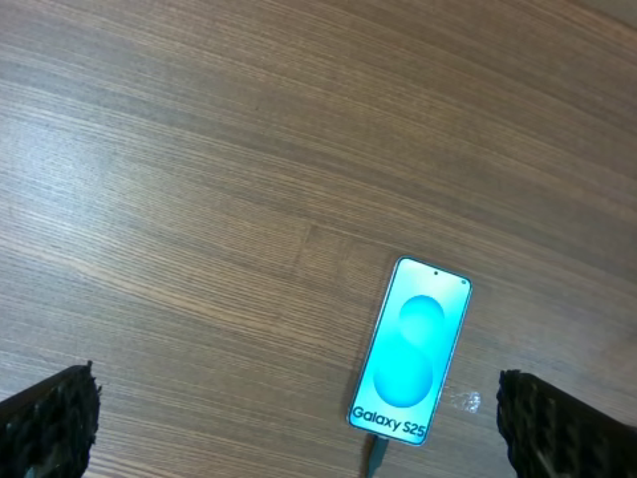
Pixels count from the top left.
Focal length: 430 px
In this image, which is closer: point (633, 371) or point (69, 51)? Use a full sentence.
Of point (69, 51) and point (633, 371), the one nearer the lens is point (69, 51).
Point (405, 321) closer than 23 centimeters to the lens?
No.
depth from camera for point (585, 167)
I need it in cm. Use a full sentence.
The distance between the lens and point (585, 167) is 40.9 centimeters.
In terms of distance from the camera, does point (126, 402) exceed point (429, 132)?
No.
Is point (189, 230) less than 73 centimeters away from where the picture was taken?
Yes.
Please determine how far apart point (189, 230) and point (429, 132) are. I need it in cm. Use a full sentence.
A string stretched from point (189, 230) to point (429, 132) would measure 22.4 centimeters.
